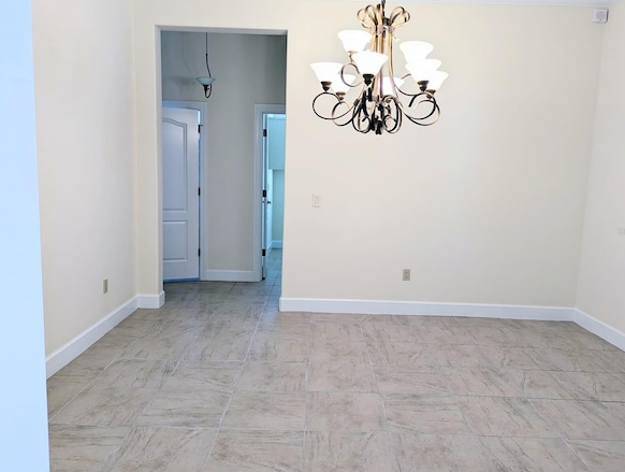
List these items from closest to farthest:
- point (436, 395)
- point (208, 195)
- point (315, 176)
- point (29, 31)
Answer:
point (29, 31), point (436, 395), point (315, 176), point (208, 195)

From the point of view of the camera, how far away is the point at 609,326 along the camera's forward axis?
11.6ft

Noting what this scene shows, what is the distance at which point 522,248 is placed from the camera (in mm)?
4012

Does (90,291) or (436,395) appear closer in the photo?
(436,395)

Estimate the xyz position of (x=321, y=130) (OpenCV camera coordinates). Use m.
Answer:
(0.08, -0.95, 3.88)

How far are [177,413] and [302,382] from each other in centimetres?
76

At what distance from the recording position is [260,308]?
4269 mm

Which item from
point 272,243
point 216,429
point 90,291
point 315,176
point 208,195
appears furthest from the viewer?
point 272,243

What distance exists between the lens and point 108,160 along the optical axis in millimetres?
3421

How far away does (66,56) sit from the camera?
9.11ft

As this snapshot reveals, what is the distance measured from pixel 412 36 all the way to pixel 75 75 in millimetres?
2704

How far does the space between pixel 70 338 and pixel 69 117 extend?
1.48 meters

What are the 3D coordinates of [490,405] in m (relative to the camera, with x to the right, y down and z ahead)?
(1.02, 0.98, 2.50)

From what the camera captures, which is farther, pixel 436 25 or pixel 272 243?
pixel 272 243

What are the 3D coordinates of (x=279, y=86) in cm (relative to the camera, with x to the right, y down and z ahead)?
(-39, -176, 508)

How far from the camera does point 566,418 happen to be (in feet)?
7.80

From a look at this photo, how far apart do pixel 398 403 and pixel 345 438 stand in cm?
48

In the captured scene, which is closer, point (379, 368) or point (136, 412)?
point (136, 412)

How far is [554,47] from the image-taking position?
376 centimetres

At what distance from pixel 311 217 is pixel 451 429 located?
88.2 inches

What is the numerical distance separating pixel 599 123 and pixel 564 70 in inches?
21.8

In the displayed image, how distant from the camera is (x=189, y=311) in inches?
162

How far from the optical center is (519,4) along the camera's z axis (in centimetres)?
371
